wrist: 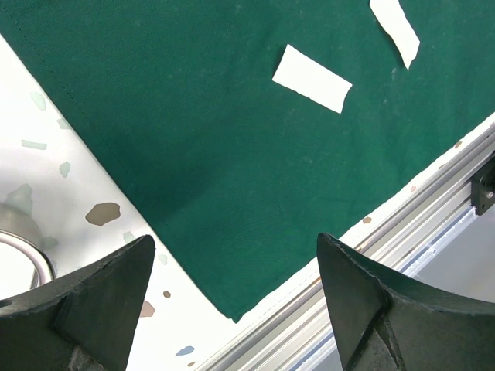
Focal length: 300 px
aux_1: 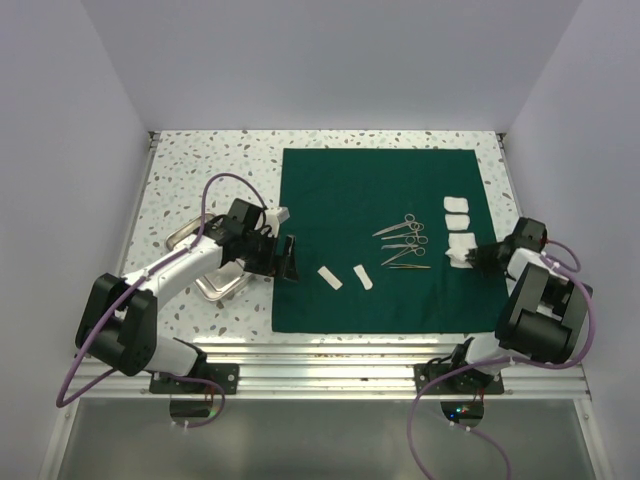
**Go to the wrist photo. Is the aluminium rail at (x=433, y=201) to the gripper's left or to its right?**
Right.

